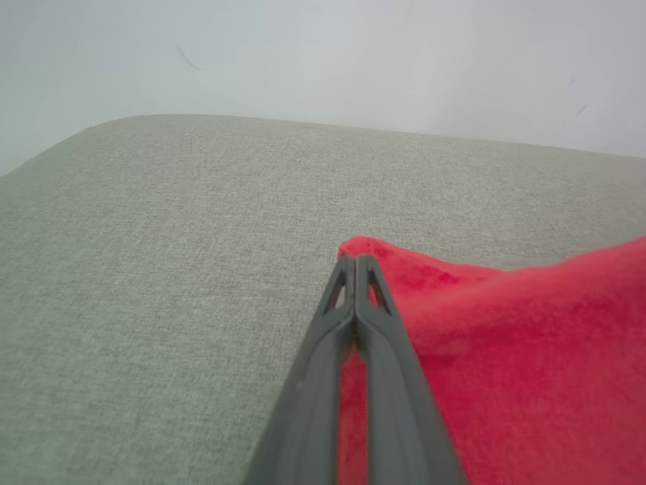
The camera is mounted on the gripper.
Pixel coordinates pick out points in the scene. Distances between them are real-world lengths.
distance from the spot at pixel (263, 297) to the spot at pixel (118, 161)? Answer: 18.9 centimetres
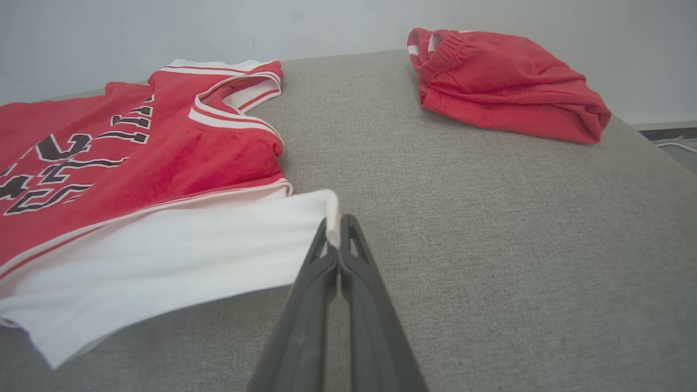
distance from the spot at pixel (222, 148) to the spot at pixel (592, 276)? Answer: 24.0 centimetres
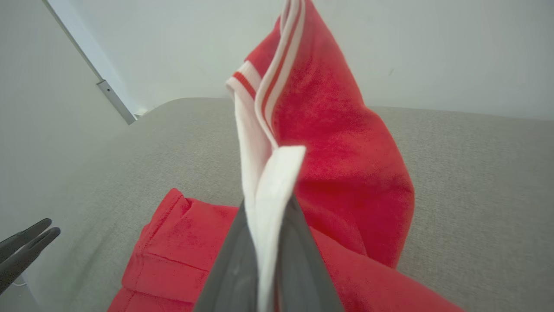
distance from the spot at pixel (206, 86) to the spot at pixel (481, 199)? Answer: 74.6 centimetres
